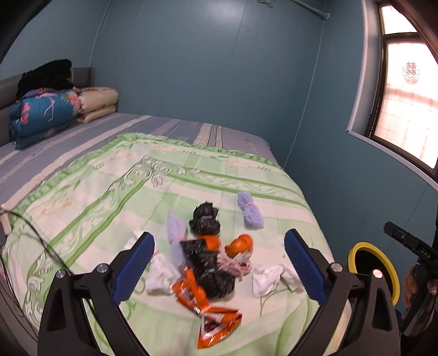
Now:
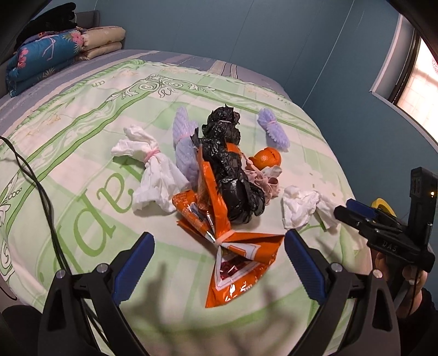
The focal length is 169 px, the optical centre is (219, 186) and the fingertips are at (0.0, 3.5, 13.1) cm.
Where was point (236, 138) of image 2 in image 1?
[216, 228]
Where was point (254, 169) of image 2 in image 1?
[227, 259]
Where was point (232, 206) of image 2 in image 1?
[210, 291]
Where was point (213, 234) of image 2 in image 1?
[198, 308]
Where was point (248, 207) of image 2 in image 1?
[220, 290]
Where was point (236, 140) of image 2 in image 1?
[216, 230]
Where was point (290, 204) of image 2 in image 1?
[257, 280]
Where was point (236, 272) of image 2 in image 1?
[214, 329]
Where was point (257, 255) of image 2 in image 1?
[223, 320]
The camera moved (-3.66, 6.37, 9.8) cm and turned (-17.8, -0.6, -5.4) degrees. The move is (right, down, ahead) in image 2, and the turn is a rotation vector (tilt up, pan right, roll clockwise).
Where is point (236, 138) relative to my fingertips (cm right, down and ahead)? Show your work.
Match in image 1: (216, 228)
Lens distortion: too large to triangulate
Estimated depth ≈ 29.3 cm
Right of the camera ≈ 3.2 cm
Down from the camera ≈ -8.6 cm
Offset = (right, down, depth) − fingertips = (3.2, -8.6, 29.3) − (0.0, 3.5, 13.1) = (3.2, -12.1, 16.2) cm
Would the fingertips close on that exact spot? no
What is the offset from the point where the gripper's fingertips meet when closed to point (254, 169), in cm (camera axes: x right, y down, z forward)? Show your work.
Match in image 1: (227, 259)
Lens distortion: too large to triangulate
Estimated depth ≈ 22.0 cm
Right of the camera = (x − centre x) × depth ÷ focal length = (254 − 219) × 22.0 ÷ 169 = 4.6 cm
Down from the camera = (y − centre y) × depth ÷ focal length = (169 − 186) × 22.0 ÷ 169 = -2.2 cm
Offset = (right, down, depth) − fingertips = (4.6, -2.2, 22.0) − (0.0, 3.5, 13.1) = (4.6, -5.7, 8.9) cm
Would the fingertips close on that exact spot? no
